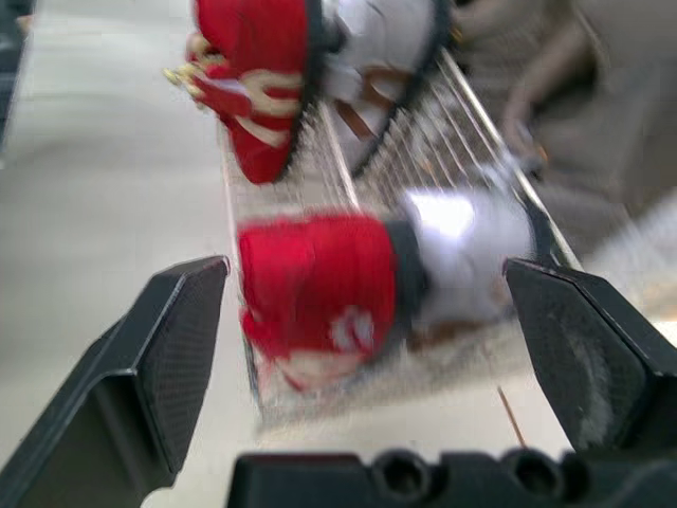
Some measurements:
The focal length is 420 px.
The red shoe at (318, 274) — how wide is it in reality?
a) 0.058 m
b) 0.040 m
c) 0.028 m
a

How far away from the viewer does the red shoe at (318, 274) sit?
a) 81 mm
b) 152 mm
b

